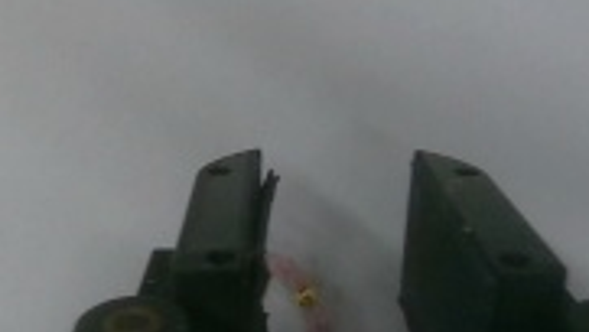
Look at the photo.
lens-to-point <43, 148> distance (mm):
136
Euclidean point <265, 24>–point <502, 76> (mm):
49
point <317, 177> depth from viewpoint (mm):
134
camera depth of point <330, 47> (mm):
144
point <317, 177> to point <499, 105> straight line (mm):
39
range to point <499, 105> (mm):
140
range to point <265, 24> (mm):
146
